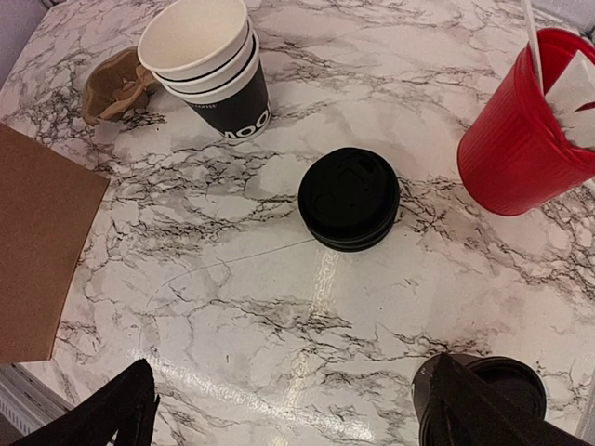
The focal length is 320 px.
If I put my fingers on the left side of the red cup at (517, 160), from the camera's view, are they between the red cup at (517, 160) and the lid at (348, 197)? yes
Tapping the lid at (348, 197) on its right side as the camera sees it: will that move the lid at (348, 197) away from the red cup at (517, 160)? yes
